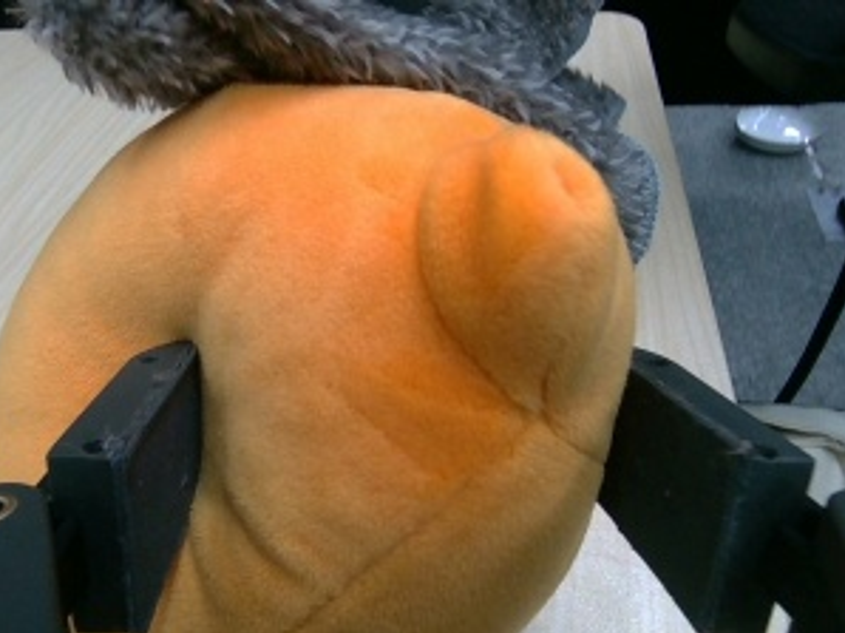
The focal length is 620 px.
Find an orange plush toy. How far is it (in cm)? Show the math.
Pixel: (350, 231)
Endpoints: (0, 344), (609, 435)
Size in pixels = sqrt((609 - 0)^2 + (435 - 344)^2) = 616 px
Real size: about 9.2 cm
Depth = focal length * real size / size in pixels = 620 * 9.2 / 616 = 9.3 cm
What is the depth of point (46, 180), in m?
0.317
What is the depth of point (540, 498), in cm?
7.5
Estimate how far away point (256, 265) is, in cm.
8.5
